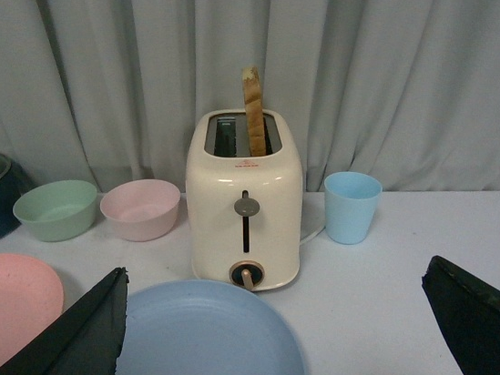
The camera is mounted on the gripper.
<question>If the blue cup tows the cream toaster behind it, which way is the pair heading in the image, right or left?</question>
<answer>right</answer>
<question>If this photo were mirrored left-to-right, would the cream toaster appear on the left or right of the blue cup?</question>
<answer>right</answer>
